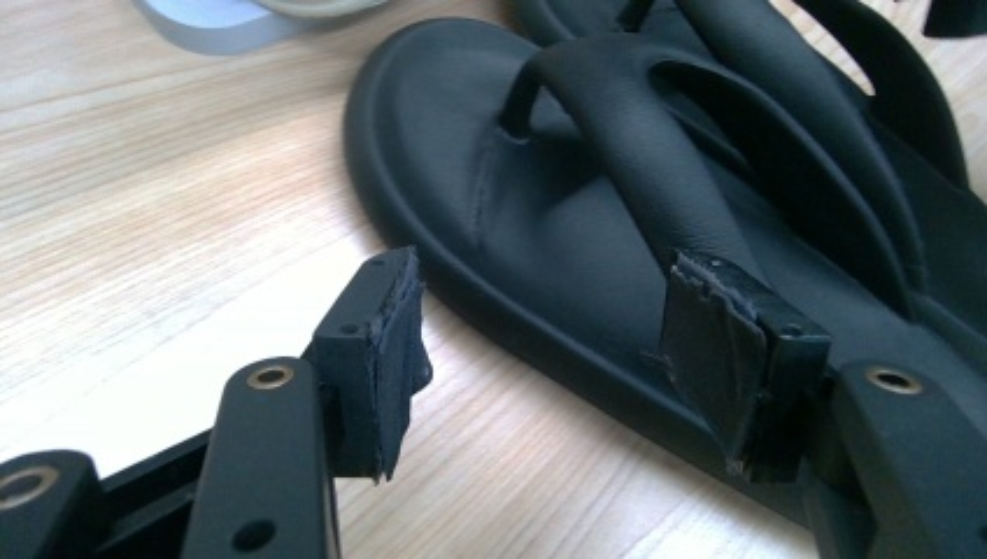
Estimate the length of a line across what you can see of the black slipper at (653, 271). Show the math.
Actual span ≈ 12.4 cm
Opposite edges: (584, 398), (754, 87)
Apparent span = √((754 − 584)² + (398 − 87)²) = 354 px
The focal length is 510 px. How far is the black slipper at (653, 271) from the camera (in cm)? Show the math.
Depth = focal length × actual span ÷ apparent span = 510 × 12.4 ÷ 354 = 17.9 cm
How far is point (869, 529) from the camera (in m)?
0.060
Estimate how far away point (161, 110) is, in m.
0.169
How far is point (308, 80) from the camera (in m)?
0.190
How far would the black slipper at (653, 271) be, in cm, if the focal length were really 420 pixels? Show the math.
Depth = focal length × actual span ÷ apparent span = 420 × 12.4 ÷ 354 = 14.7 cm
